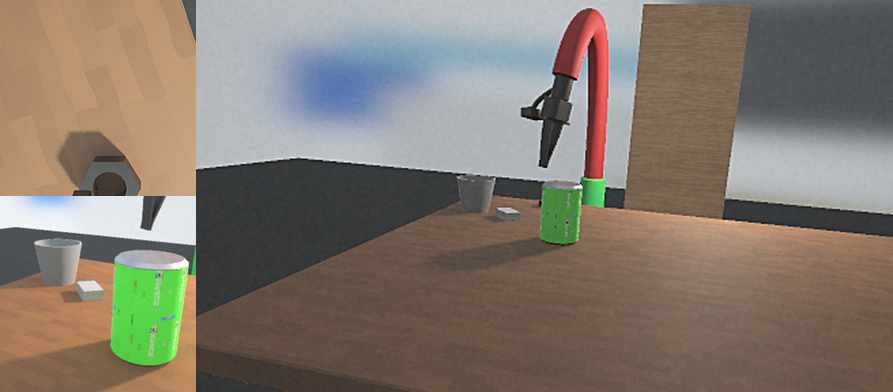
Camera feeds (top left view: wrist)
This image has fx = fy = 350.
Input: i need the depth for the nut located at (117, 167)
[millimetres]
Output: About 204mm.
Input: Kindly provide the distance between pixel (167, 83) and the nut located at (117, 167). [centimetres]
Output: They're about 5.8cm apart.
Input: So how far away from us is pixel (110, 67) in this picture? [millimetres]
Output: The depth is 218mm.
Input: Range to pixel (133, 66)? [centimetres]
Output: 21.6cm from the camera.
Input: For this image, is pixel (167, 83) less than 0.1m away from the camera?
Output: no
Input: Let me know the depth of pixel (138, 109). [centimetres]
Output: It's about 21.7cm away.
